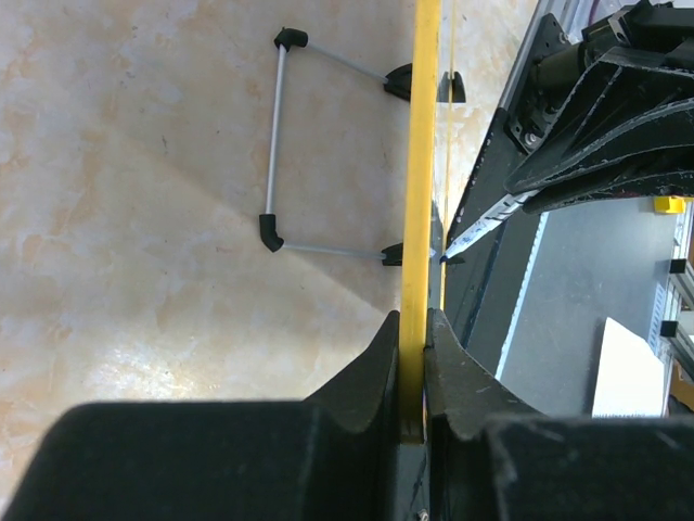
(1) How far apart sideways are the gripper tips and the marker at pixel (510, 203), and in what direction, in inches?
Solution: Right 2.1 in.
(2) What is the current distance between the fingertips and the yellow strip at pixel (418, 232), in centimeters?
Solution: ~4.3 cm.
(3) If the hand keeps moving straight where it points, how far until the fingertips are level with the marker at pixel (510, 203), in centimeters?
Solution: ~11.1 cm.
